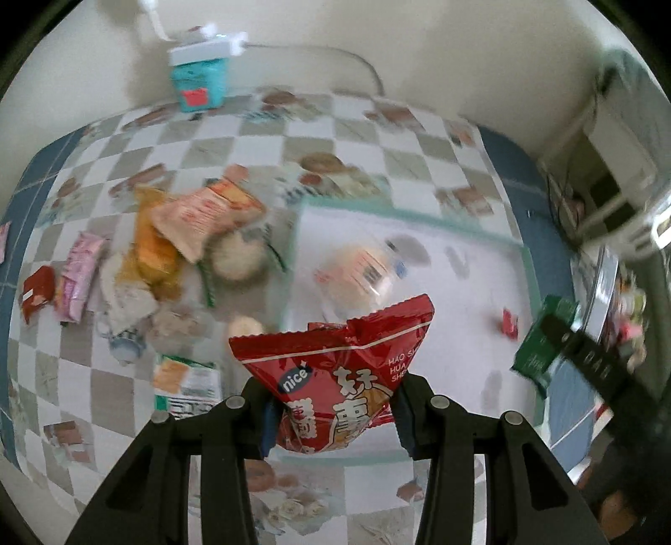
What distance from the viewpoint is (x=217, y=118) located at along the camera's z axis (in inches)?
11.70

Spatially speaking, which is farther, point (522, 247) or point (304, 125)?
point (304, 125)

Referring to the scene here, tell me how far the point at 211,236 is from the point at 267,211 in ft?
0.221

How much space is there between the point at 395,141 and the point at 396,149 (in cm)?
1.9

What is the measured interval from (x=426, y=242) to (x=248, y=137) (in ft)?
0.869

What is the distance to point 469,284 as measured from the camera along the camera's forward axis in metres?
0.266

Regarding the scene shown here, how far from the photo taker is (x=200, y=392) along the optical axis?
0.551 ft

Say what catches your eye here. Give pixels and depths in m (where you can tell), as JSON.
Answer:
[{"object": "small red packet", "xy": [509, 323], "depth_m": 0.245}, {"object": "checkered cloth", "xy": [201, 138], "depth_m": 0.278}, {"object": "red snack bag", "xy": [335, 360], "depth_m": 0.079}, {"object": "clear-wrapped pastry", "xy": [365, 268]}, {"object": "teal box", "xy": [199, 79]}]

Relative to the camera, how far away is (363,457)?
0.633ft

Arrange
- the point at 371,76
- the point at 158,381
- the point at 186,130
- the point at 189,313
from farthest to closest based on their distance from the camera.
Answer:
the point at 371,76 > the point at 186,130 > the point at 189,313 > the point at 158,381

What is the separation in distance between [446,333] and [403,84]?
1.407 feet

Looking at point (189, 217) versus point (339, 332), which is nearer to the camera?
point (339, 332)

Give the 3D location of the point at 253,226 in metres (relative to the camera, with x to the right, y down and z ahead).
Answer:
(-0.083, -0.063, 0.247)

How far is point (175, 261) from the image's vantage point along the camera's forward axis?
203 mm

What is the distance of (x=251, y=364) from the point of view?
7.6cm

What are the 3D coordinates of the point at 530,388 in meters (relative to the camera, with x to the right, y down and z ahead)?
(0.241, 0.123, 0.231)

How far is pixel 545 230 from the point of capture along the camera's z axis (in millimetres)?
339

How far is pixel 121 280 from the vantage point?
0.179 m
